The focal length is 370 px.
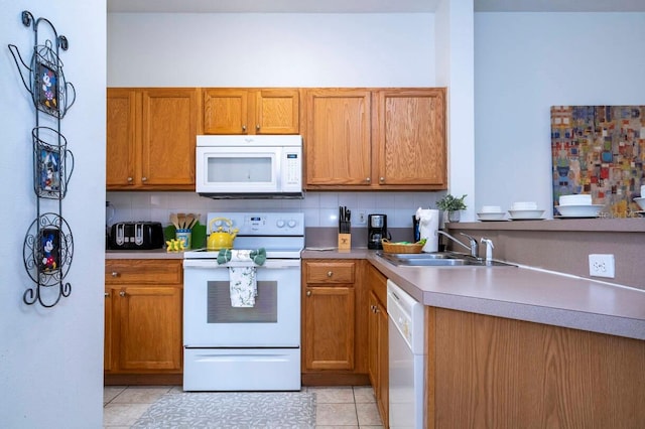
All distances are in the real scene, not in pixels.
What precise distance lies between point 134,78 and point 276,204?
1.55 meters

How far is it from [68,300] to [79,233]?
8.9 inches

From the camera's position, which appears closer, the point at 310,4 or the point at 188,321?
the point at 188,321

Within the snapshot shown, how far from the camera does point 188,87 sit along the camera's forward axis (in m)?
2.89

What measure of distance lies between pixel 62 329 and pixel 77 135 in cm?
65

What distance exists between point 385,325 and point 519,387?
2.58ft

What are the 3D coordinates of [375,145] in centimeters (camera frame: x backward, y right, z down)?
(-268, 38, -50)

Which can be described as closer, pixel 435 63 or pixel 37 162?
pixel 37 162

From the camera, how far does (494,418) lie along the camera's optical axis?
950 millimetres

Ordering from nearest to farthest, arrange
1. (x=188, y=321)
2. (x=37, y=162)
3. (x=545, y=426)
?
(x=545, y=426) < (x=37, y=162) < (x=188, y=321)

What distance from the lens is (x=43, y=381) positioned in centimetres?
111

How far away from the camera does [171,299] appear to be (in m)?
2.36

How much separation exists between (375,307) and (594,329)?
1260mm

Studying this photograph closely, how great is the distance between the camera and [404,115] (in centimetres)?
267

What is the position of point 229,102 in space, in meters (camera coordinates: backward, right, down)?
(-2.67, -0.67, -0.81)

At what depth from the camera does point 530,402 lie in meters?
0.91

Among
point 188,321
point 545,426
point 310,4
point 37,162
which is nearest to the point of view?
point 545,426

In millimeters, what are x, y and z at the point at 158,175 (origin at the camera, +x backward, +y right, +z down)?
(-2656, -1171, -277)

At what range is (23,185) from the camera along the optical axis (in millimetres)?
1041

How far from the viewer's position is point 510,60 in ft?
9.79

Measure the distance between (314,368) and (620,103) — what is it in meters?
3.11

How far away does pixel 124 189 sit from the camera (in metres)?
2.69

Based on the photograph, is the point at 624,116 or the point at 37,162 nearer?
the point at 37,162
